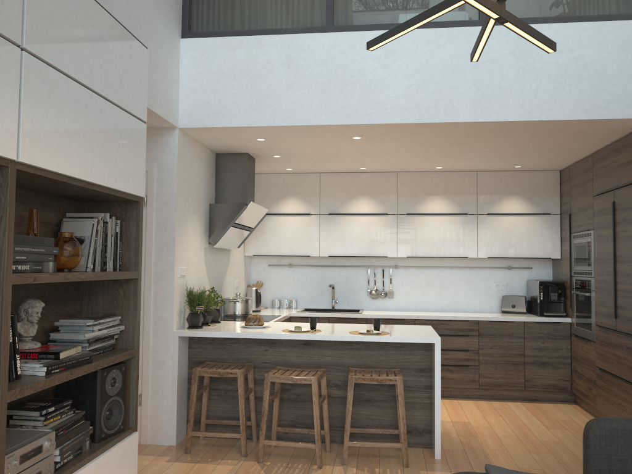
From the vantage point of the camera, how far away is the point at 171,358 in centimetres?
412

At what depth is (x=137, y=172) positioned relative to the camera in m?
2.75

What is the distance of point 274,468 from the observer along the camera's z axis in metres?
3.64

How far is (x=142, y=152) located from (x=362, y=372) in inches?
85.5

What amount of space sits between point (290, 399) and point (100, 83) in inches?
109

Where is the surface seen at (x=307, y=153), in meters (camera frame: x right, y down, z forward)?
(-0.08, -0.78, 5.15)

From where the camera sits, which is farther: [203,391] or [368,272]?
[368,272]

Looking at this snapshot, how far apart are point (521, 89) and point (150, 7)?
265cm

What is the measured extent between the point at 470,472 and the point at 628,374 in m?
2.41

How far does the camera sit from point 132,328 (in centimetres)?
279

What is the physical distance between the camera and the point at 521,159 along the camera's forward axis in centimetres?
530

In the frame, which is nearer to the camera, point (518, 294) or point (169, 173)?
point (169, 173)

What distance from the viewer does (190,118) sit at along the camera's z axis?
420cm

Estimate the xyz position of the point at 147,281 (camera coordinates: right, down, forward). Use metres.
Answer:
(-1.28, 0.34, 4.16)

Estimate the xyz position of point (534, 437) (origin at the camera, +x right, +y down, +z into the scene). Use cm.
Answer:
(174, 160, 436)

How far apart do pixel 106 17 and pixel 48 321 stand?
1412mm

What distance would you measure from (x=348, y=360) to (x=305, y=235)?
2224 millimetres

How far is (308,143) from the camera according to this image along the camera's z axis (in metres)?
4.70

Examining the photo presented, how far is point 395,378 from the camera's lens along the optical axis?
12.3ft

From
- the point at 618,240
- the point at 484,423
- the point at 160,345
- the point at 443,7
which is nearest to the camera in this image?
the point at 443,7

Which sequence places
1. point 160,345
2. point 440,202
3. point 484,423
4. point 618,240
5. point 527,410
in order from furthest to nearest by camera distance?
1. point 440,202
2. point 527,410
3. point 484,423
4. point 618,240
5. point 160,345

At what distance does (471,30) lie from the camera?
13.1 feet

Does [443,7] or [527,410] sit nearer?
[443,7]
